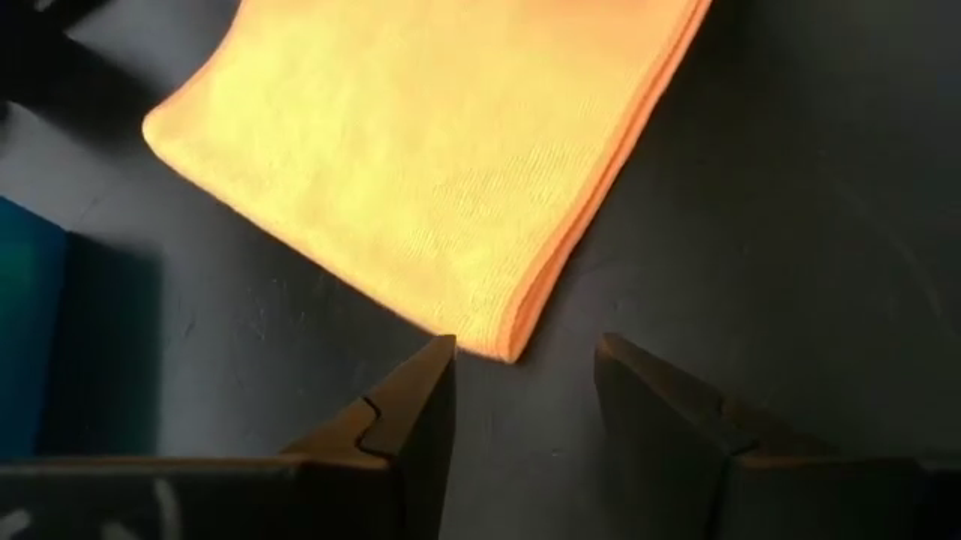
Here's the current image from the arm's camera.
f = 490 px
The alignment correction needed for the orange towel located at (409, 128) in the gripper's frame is 0.05 meters left and 0.04 meters up.
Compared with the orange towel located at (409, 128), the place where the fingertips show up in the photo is lower.
